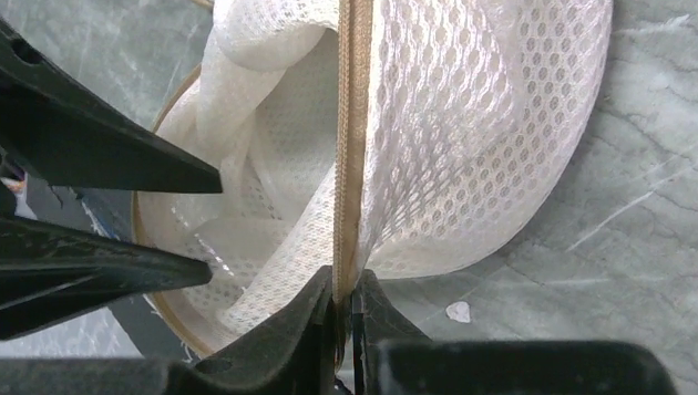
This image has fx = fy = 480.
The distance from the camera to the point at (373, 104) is 12 centimeters.
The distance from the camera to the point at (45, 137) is 17 centimeters.
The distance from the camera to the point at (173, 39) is 28 centimeters.
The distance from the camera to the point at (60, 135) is 17 centimeters.
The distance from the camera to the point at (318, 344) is 9 centimeters.
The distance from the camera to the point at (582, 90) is 14 centimeters.
